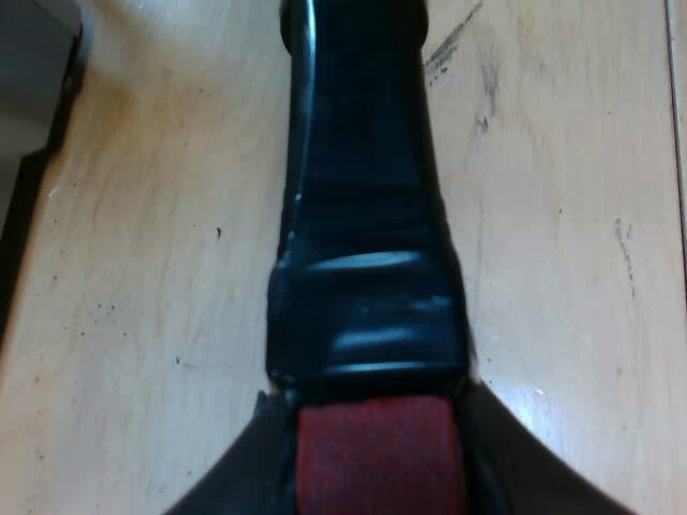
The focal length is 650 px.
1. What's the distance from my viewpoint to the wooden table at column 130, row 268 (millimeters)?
260
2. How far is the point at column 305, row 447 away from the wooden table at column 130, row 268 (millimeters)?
191
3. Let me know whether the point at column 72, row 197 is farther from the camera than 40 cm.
no
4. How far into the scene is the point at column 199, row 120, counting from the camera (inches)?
11
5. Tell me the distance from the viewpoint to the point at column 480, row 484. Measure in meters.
0.08
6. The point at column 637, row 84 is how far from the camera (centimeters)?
26
